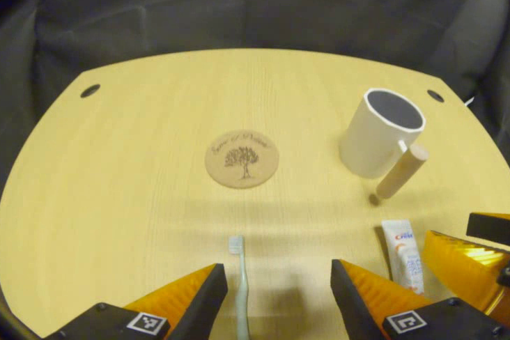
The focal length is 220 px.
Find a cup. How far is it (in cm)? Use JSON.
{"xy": [386, 127], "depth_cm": 21.3}
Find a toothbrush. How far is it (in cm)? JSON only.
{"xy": [240, 318], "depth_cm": 16.9}
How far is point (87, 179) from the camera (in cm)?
24.3
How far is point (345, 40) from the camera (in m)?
0.551
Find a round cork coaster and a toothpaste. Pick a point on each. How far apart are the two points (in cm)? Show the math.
Round cork coaster: at (240, 155), depth ≈ 29.3 cm
Toothpaste: at (405, 257), depth ≈ 19.1 cm
Difference across the image ≈ 22.4 cm
Depth difference = 29.3 - 19.1 = 10.2 cm
Straight-line distance = √(difference across the image² + depth difference²) = √(22.4² + 10.2²) = 24.6 cm
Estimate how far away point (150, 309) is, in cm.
7.6
